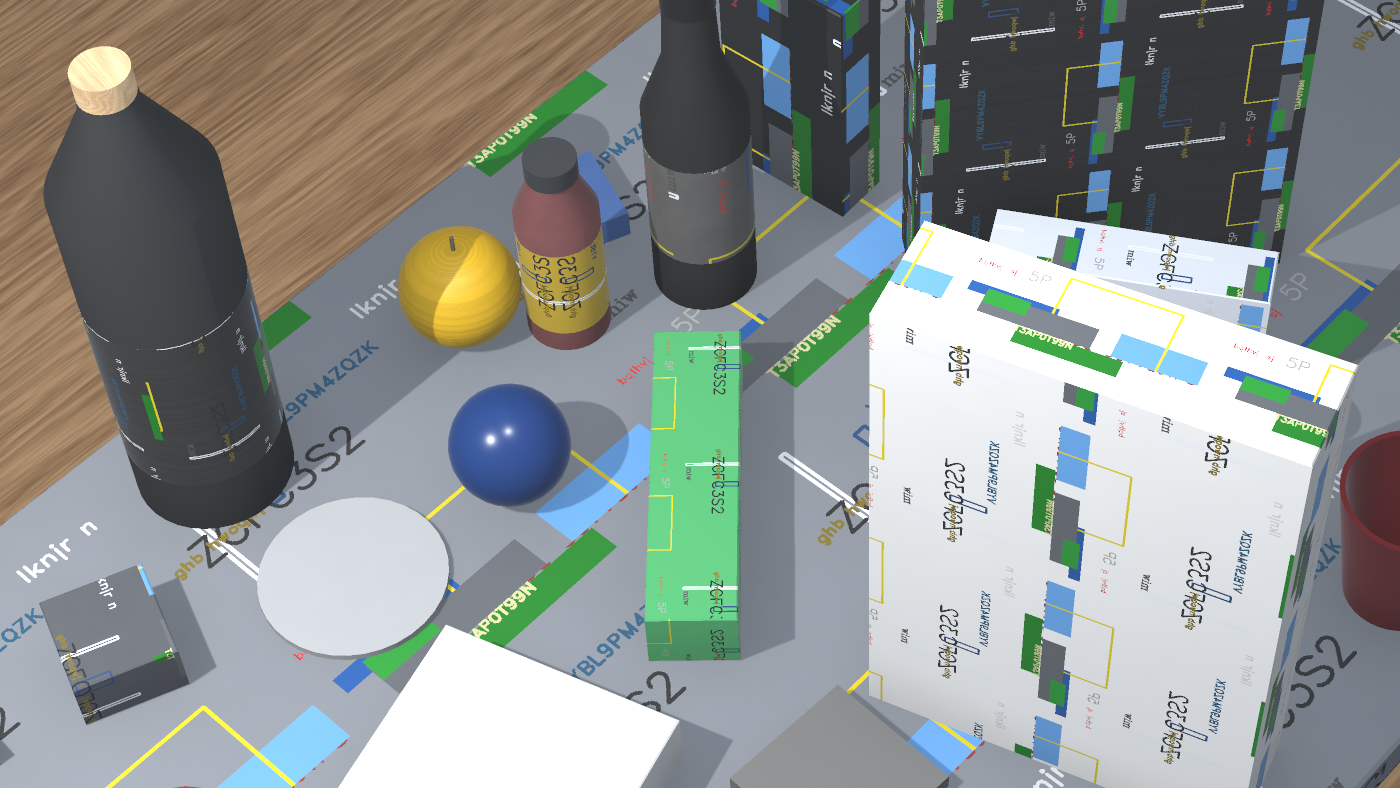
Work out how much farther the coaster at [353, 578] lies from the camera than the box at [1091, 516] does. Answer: 0.26m, approximately.
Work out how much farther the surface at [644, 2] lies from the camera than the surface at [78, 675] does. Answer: 1.25m, approximately.
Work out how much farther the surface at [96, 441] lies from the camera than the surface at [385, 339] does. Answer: 0.78m, approximately.
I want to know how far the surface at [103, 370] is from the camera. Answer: Around 1.50m.
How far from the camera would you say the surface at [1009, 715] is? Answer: I'd say 1.45m.
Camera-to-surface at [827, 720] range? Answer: 1.48m from the camera.
